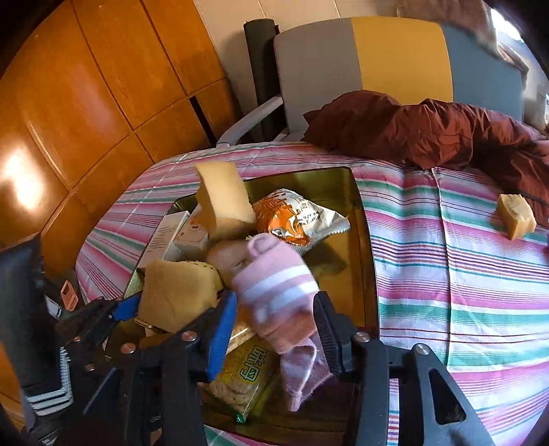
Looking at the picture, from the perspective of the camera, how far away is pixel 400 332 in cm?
15.5

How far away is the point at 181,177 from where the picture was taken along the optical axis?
511 mm

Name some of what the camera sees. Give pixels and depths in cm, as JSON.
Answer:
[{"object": "striped cloth", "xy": [446, 274], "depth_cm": 16.6}, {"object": "orange snack bag", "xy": [294, 219], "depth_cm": 18.9}, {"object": "yellow cracker pack", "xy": [247, 377], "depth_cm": 14.8}, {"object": "tin", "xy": [360, 205], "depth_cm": 19.1}, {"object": "pink-and-white striped sock", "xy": [274, 281], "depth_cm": 13.6}, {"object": "red-brown jacket", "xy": [428, 130], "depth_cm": 20.8}]

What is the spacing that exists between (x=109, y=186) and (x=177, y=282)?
0.882m

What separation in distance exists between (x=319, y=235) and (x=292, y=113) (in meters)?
0.902

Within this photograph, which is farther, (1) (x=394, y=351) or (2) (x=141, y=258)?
(2) (x=141, y=258)

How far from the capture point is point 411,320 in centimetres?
15.7

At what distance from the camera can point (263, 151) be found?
44.0 cm

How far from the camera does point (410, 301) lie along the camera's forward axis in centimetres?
16.8

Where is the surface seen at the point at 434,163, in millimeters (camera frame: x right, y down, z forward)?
(260, -124, 249)

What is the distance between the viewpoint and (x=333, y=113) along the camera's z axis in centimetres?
32.7

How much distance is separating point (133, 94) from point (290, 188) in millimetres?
981

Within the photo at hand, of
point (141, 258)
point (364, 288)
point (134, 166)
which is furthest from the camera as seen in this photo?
point (134, 166)

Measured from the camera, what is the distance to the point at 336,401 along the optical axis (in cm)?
13.5

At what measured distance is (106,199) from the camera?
694 mm

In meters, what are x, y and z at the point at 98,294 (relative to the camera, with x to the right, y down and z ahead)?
(-0.374, 0.115, 0.325)

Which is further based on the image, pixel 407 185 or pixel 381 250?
pixel 407 185

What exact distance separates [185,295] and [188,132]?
1.135 meters
